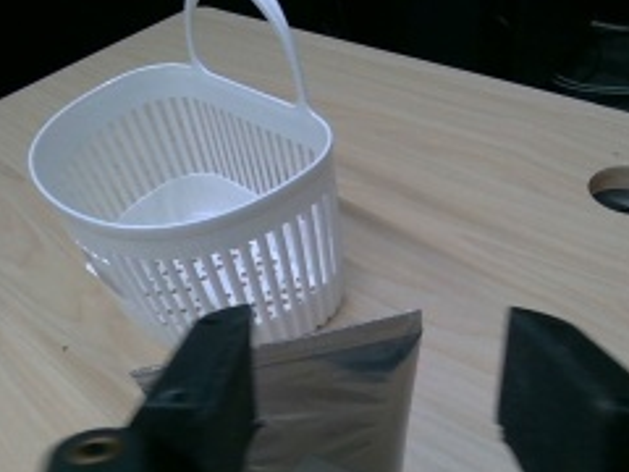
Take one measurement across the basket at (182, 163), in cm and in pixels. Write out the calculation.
True span: about 12.3 cm
Edges: (71, 235), (328, 130)
Apparent span = sqrt((328 - 71)^2 + (235 - 130)^2) = 278 px
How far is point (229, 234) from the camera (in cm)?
22.8
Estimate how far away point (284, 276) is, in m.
0.262
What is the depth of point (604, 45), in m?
1.862
